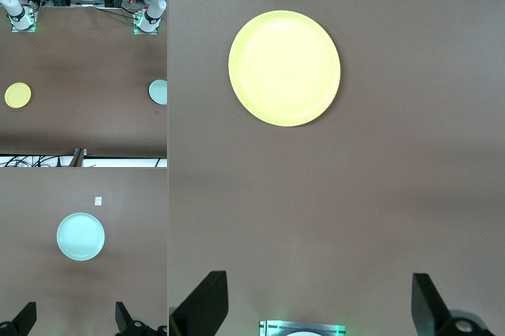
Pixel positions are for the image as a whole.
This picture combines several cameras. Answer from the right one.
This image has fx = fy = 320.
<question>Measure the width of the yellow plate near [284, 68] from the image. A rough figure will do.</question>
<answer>19 cm</answer>
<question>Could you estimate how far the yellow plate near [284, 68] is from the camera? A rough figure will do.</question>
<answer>54 cm</answer>
